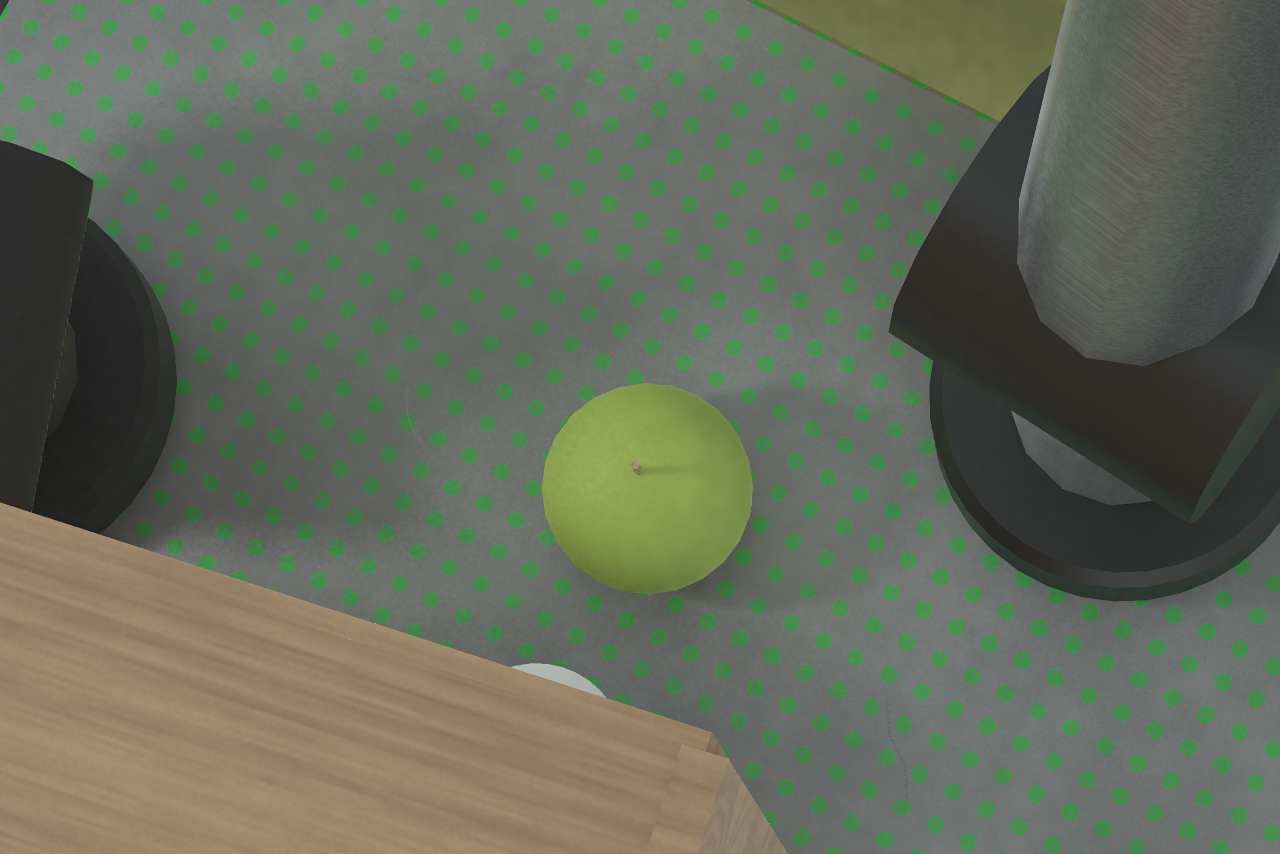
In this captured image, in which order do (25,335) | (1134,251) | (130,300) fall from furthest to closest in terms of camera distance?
(130,300) > (25,335) > (1134,251)

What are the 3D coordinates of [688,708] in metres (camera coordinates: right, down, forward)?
(0.015, 0.087, 1.427)

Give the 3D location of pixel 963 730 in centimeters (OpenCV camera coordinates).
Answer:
(9.9, 9.3, 141.7)

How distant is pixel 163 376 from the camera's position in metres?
1.436

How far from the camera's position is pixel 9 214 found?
1335 millimetres

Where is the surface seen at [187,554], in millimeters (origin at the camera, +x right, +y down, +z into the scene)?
(-142, 40, 1451)

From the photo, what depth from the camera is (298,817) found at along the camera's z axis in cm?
79.2

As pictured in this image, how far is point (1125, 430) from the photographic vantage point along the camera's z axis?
1226 mm

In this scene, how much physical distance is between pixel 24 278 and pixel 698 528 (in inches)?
8.41

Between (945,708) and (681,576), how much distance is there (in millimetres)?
94

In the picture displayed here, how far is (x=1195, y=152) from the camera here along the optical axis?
1087 millimetres

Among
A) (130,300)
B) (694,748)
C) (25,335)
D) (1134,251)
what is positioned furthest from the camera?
(130,300)

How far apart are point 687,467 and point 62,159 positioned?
241 millimetres

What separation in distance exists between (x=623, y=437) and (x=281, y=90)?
18.0 centimetres

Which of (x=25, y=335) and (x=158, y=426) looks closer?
(x=25, y=335)

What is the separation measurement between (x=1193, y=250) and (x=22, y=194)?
1.220ft

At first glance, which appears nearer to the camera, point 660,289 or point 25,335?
point 25,335

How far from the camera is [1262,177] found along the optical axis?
1.105 m

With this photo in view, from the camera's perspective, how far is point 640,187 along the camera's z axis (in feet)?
4.788

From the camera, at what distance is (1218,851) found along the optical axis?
1403 mm

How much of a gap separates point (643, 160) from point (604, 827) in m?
0.691

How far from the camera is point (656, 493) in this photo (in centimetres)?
138.1
